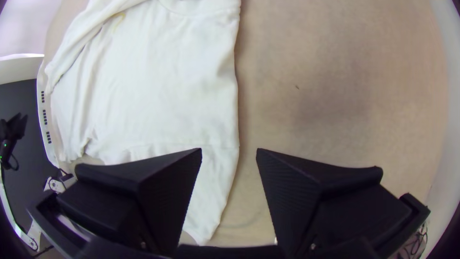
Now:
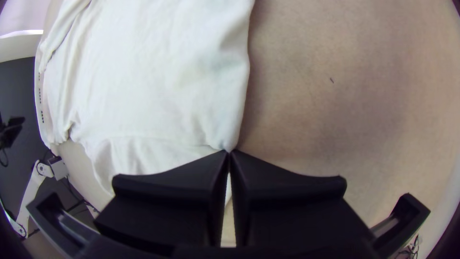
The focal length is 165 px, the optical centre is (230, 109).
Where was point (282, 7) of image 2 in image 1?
[257, 38]
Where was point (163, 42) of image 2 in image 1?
[172, 69]
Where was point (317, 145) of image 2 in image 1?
[292, 135]
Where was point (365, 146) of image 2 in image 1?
[334, 133]
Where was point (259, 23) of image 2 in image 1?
[241, 51]
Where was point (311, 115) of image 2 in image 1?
[284, 113]
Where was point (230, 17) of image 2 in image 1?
[220, 49]
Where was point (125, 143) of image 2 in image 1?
[145, 150]
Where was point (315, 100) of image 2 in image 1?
[286, 103]
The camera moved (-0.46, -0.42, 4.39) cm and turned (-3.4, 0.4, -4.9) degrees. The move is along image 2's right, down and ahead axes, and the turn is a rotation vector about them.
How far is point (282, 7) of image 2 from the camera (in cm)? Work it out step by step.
Match in image 1: (257, 38)
Lens distortion: too large to triangulate
Estimated depth ≈ 8.6 cm
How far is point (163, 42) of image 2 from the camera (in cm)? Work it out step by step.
Match in image 1: (172, 69)
Lens distortion: too large to triangulate
Estimated depth ≈ 11.2 cm
